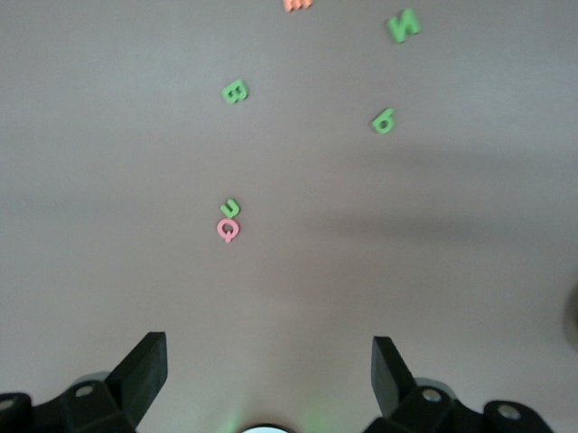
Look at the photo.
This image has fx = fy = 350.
**Question:** What distance separates the spot at pixel x=120, y=366 from the camera, in centimetres? Answer in a sentence.
**Answer:** That's 12 cm.

**Question:** How far from the camera would you say the spot at pixel x=58, y=279 is, in centimetres? Tell me briefly.
**Answer:** Roughly 53 cm.

**Question:** Camera distance of the spot at pixel x=51, y=344, in centimetres? Answer in a sentence.
**Answer:** The depth is 57 cm.

**Question:** How far is the spot at pixel x=97, y=225 from me, looking through this camera, in centimetres? Tell me briefly.
**Answer:** Maybe 50 cm.

**Question:** Distance of the spot at pixel x=424, y=209 from the lens, in centimetres? Tell me briefly.
**Answer:** Around 46 cm.

**Question:** How far does the camera sit from the spot at pixel x=75, y=407, in centimetres? Tell me briefly.
**Answer:** Estimated at 10 cm.

**Question:** Work out how far the spot at pixel x=47, y=298 is from the camera's viewpoint. Give it in centimetres. Tell me briefly.
**Answer:** Close to 54 cm.

